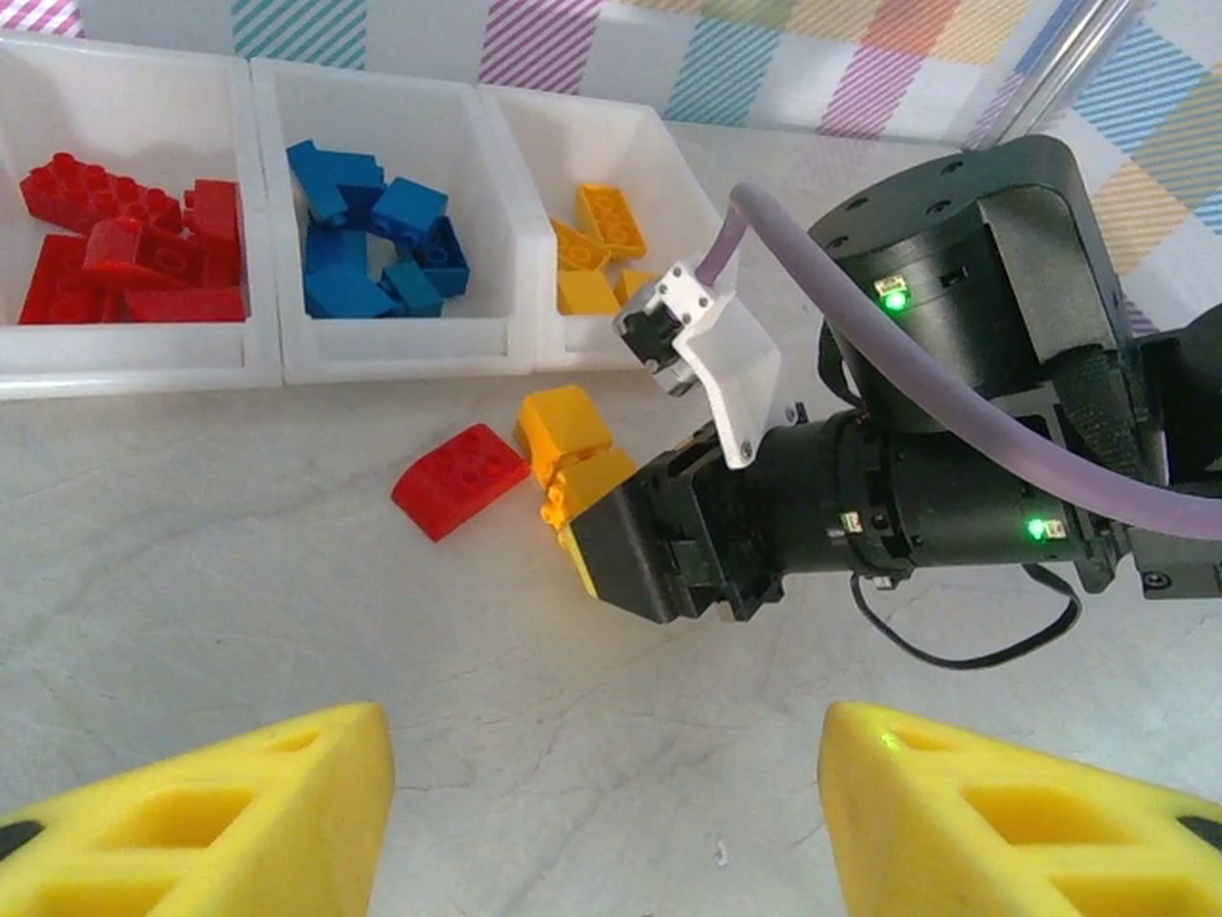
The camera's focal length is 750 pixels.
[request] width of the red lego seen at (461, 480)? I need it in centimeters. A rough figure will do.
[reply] 4 centimeters
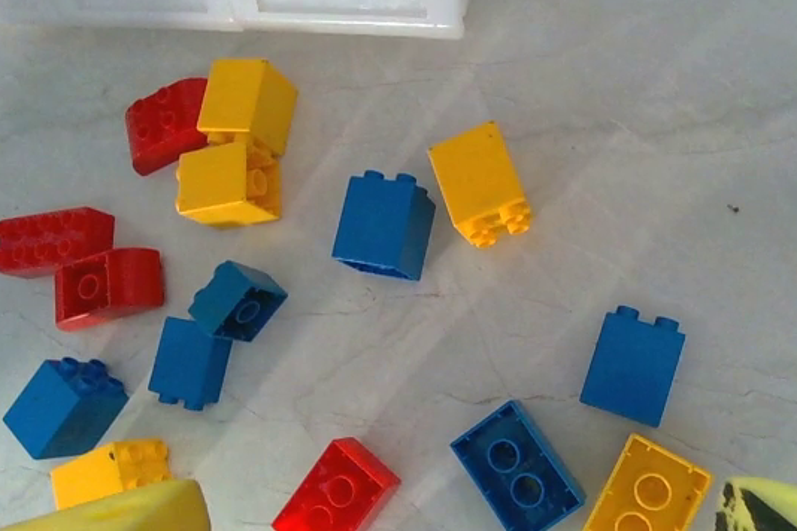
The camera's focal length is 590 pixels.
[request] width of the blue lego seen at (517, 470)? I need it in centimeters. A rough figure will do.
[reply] 3 centimeters
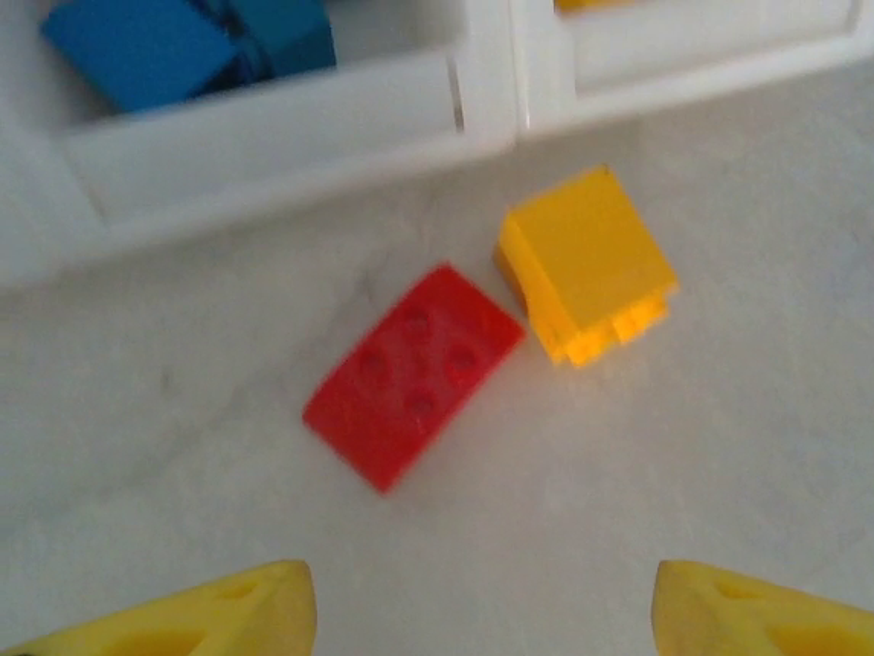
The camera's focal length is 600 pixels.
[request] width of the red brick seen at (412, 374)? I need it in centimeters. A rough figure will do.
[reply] 3 centimeters
